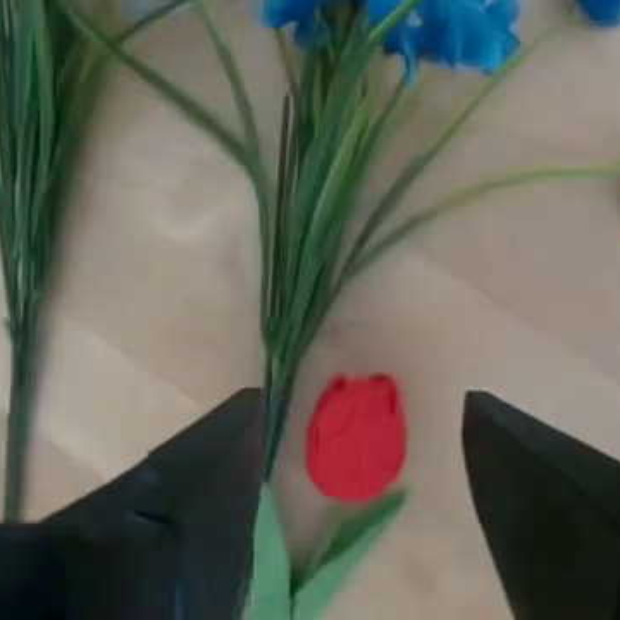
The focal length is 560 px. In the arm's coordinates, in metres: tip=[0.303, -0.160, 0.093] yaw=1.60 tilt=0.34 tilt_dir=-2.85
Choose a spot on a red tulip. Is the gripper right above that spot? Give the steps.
Red tulip: at (355, 436)
Going straight down, the gripper lands at: (366, 354)
Error right in the image ≈ -0.004 m
Error up in the image ≈ -0.026 m
Image right, in the arm's axes = (cos(yaw), sin(yaw)) = (cos(1.60), sin(1.60)) = (-0.029, 1.000)
Image up, in the arm's axes = (-sin(yaw), cos(yaw)) = (-1.000, -0.029)
Move = error right × image right + error up × image up = -0.004 × (-0.029, 1.000) + (-0.026) × (-1.000, -0.029) = (0.026, -0.003) m
Goal = tip + move = (0.303, -0.160) + (0.026, -0.003) = (0.329, -0.163) m
Distance to move = √(0.026² + (-0.003)²) = 0.026 m
Lined up (within 0.02 m)? 0.026 ≥ 0.02, so no
